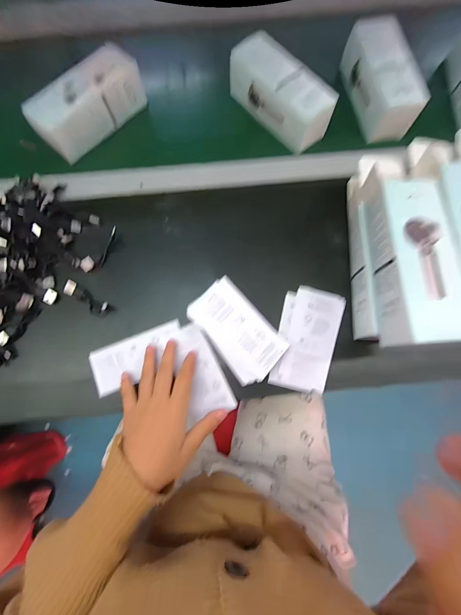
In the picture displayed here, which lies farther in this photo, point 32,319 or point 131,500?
point 32,319

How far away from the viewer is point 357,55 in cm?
41.9

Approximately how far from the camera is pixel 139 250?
1.282ft

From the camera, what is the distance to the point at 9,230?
13.57 inches

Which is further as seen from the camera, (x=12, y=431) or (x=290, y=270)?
(x=12, y=431)

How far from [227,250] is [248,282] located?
0.06 m

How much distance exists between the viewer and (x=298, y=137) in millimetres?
397

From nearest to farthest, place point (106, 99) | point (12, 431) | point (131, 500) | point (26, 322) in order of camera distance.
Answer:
1. point (131, 500)
2. point (26, 322)
3. point (106, 99)
4. point (12, 431)

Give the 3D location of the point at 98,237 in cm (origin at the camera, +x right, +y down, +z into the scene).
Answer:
(-18.6, -9.9, 39.0)

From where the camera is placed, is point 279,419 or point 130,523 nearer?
point 130,523

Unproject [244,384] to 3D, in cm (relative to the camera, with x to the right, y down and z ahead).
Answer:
(1.7, 9.3, 33.5)

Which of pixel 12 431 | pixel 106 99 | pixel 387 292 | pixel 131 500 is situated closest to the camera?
pixel 131 500

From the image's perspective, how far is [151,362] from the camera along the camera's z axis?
0.35 metres

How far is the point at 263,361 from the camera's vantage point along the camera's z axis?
33.5 centimetres

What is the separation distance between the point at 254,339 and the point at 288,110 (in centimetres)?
32.5

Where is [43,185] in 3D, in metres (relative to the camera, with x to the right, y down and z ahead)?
(-0.264, -0.173, 0.389)

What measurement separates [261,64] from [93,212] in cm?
31.2

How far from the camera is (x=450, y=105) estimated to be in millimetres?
454

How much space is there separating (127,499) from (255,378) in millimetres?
173

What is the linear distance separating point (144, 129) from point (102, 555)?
1.978 ft

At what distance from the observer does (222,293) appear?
352 mm

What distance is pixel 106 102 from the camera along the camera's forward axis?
40.3 centimetres

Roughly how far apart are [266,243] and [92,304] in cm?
26.2
